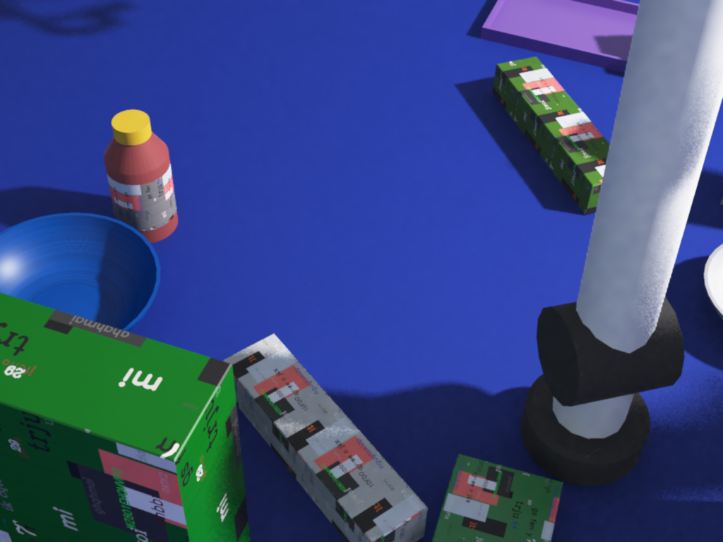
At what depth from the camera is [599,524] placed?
0.701m

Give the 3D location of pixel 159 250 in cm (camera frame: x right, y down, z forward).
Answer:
(-17.3, -1.7, 87.6)

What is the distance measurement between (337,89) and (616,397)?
0.495 m

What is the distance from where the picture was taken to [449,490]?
0.684m

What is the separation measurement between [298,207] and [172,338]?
18.1cm

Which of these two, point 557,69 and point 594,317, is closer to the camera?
point 594,317

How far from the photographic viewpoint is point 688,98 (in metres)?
0.519

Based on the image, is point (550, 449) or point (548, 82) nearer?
point (550, 449)

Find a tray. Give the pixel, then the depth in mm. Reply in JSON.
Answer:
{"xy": [566, 29], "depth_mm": 1130}

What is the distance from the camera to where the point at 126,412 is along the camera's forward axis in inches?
19.27

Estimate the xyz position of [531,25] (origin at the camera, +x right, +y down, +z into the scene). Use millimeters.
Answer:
(188, -273, 1134)

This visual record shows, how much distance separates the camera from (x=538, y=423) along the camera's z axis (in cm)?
71.6

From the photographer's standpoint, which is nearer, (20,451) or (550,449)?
(20,451)

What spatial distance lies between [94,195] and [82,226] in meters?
0.084

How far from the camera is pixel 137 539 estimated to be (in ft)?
1.782

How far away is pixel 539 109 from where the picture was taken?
38.24 inches

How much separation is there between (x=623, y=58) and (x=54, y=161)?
0.596m

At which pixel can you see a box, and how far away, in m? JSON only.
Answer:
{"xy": [554, 128], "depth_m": 0.952}

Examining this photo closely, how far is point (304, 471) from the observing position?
0.696 m
